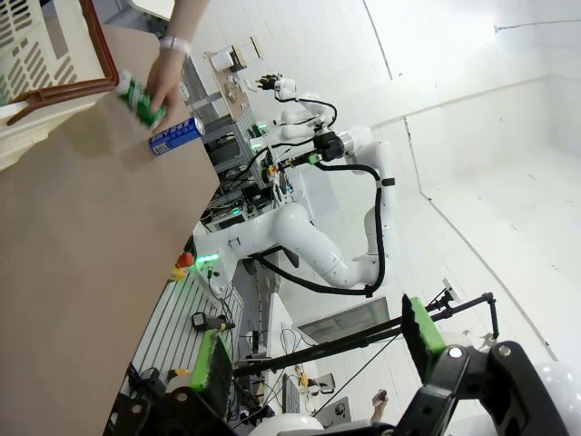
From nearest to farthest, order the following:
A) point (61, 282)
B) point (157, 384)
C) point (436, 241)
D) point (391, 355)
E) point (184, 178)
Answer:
1. point (61, 282)
2. point (157, 384)
3. point (184, 178)
4. point (391, 355)
5. point (436, 241)

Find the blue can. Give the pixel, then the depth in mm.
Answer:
(177,133), 730 mm

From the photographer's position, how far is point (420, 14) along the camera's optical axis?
3518 mm

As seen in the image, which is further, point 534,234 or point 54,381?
point 534,234

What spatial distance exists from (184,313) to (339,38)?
4.044 metres

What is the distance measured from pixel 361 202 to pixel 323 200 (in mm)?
2083

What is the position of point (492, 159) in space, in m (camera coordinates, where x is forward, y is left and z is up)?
(4.527, -3.243, 1.046)

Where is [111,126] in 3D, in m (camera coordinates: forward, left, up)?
(0.579, 0.365, 0.199)

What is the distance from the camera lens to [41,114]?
0.201m

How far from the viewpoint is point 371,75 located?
13.187 feet

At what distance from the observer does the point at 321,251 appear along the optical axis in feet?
3.291

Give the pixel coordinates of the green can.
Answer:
[138, 98]

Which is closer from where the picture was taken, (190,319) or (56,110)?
(56,110)

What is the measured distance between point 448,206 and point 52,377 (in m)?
4.754

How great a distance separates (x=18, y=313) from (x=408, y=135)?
15.876ft

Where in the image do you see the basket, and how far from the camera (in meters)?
(36, 55), 0.261 meters

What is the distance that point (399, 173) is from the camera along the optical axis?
4.749 meters

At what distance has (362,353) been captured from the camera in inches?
121.15

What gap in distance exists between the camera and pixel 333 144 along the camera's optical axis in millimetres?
1024

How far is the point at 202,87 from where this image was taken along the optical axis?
408.9 centimetres
